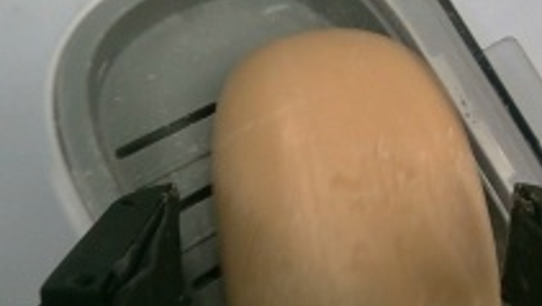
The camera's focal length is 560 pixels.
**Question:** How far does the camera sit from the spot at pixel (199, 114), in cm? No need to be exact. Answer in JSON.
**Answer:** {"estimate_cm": 12}

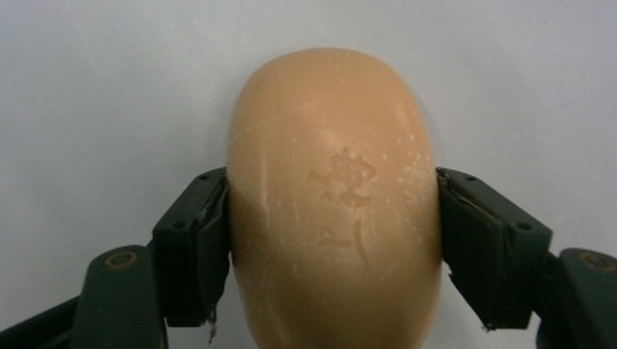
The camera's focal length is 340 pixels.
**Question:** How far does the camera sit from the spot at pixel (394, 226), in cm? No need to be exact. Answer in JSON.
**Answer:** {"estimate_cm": 8}

